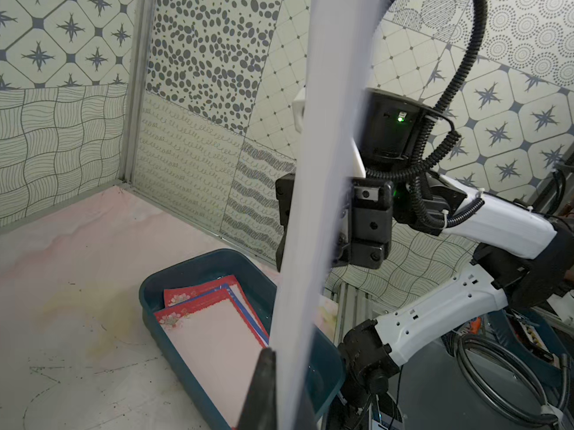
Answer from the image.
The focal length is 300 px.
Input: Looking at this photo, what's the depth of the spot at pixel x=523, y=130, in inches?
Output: 24.2 in
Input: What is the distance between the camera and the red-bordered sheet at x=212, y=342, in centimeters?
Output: 56.0 cm
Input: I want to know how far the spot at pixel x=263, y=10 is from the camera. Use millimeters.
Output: 644 mm
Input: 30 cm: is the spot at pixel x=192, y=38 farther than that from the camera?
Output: Yes
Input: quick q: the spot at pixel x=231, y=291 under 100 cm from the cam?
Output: Yes
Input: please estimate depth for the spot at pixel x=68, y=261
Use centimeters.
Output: 58.8 cm
